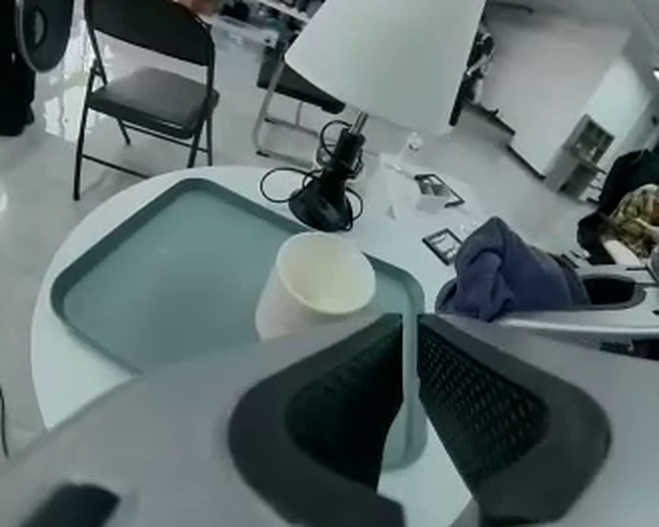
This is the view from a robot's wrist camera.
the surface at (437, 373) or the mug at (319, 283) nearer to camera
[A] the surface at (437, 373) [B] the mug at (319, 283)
A
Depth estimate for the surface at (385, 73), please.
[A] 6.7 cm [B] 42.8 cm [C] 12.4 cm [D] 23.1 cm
D
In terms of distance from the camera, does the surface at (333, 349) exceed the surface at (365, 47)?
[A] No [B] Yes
A
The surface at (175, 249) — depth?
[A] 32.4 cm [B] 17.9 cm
A
